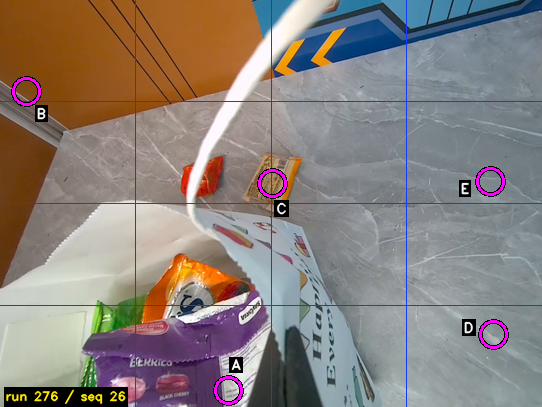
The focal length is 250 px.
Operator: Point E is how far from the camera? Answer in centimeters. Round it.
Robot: Approximately 35 cm.
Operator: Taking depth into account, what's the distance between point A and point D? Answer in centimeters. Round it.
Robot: Just about 32 cm.
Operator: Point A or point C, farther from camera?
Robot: The farther one is point C.
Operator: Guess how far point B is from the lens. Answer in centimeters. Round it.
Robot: Estimated at 62 cm.
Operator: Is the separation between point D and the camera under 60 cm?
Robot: yes
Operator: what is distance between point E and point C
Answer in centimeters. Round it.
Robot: Somewhere around 33 cm.
